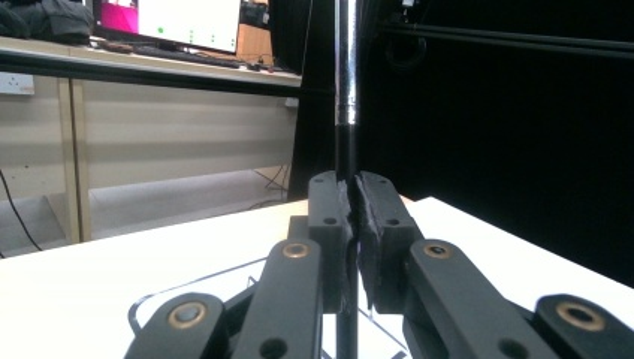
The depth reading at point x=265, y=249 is 14 inches.
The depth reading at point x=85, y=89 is 44 inches.
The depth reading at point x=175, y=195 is 70 inches.
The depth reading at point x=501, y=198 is 42 inches.
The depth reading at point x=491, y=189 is 43 inches.
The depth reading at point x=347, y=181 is 4 inches.
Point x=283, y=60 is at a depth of 82 inches.
